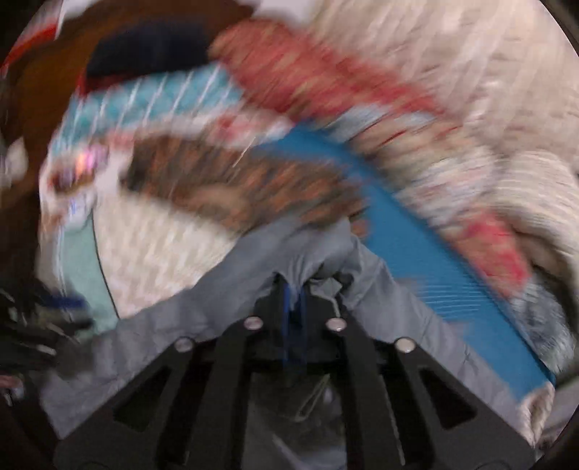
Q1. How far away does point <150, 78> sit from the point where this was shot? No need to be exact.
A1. 18 inches.

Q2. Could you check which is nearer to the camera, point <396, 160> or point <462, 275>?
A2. Point <462, 275>.

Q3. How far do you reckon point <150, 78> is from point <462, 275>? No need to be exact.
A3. 40 inches.

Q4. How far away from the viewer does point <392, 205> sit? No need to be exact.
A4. 19 inches.

